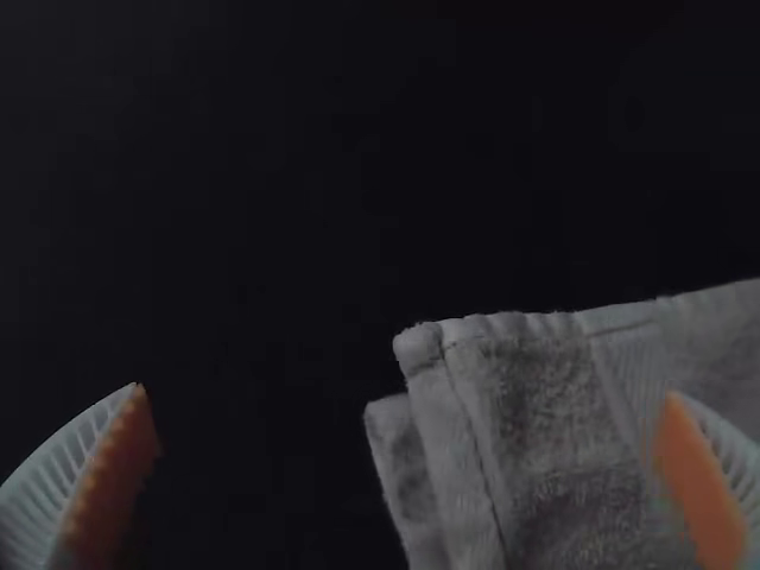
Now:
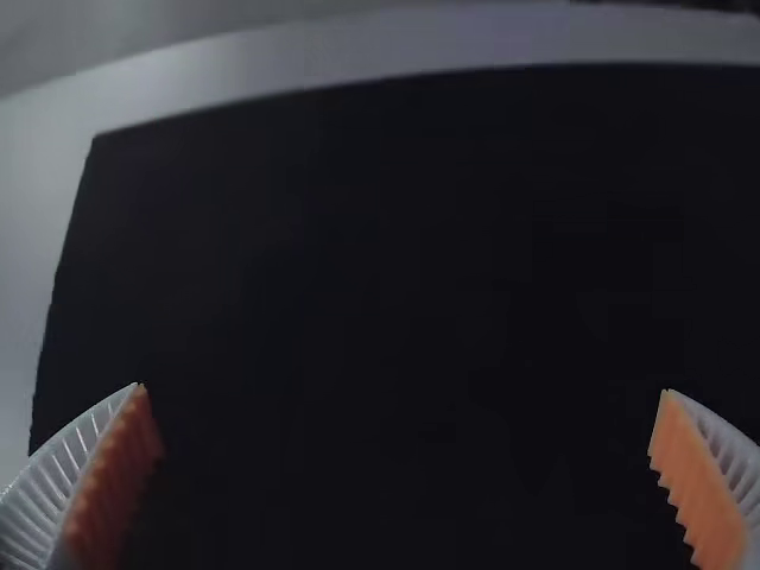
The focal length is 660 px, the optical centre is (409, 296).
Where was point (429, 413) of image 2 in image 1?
[376, 17]
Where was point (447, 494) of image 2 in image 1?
[394, 109]
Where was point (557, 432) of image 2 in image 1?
[550, 59]
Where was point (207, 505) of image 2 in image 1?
[61, 133]
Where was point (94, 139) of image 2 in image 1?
out of view
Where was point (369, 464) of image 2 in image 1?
[287, 69]
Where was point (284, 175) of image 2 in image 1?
out of view
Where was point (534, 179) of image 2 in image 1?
out of view
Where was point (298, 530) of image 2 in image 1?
[174, 152]
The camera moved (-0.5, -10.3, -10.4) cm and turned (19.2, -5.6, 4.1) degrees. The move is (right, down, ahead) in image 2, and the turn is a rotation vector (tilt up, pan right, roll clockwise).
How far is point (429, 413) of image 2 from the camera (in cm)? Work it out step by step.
In image 1: (376, 17)
Lens distortion: too large to triangulate
Estimated depth ≈ 40.5 cm
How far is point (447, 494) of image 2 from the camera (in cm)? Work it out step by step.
In image 1: (394, 109)
Lens distortion: too large to triangulate
Estimated depth ≈ 36.6 cm
